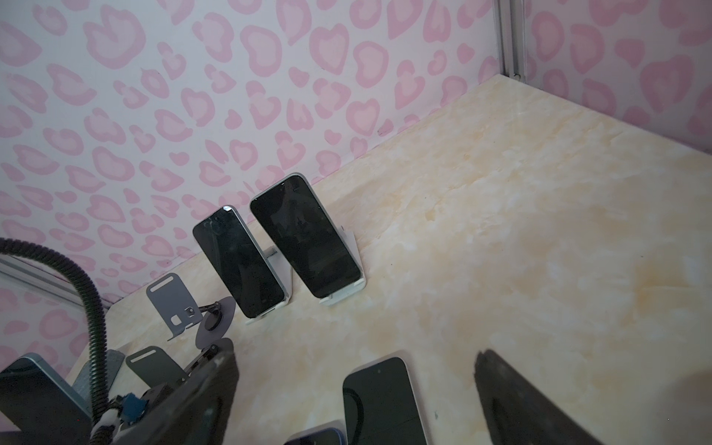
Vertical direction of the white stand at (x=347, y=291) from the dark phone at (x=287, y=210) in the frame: down
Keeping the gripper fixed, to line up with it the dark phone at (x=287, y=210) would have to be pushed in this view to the right.
